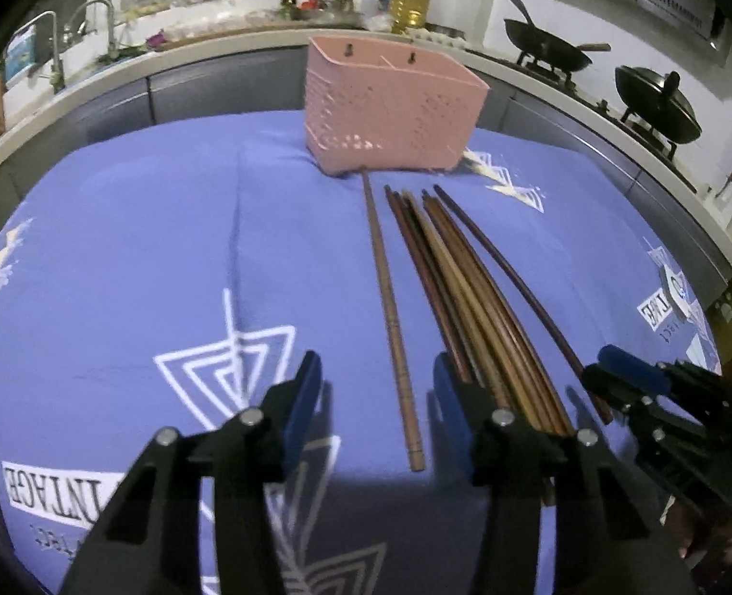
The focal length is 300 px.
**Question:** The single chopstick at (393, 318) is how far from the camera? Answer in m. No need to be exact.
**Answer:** 0.17 meters

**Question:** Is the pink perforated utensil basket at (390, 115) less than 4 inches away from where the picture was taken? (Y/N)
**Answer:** N

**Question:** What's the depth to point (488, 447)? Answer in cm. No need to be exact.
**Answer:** 7 centimeters

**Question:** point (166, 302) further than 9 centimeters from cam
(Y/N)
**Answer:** Y

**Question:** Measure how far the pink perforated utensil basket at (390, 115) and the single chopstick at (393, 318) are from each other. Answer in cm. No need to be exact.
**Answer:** 17 centimeters

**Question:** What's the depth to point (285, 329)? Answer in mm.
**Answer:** 156 millimeters

